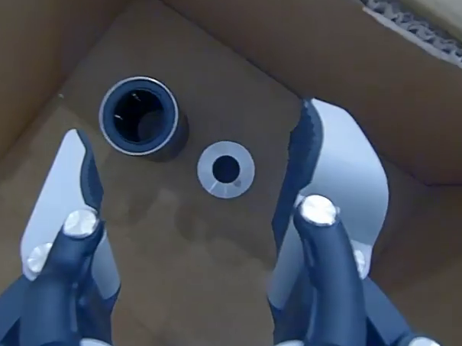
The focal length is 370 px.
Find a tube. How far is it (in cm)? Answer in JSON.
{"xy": [140, 118], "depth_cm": 26.9}
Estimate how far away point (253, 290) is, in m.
0.272
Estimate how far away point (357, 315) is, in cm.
6.7
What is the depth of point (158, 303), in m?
0.277
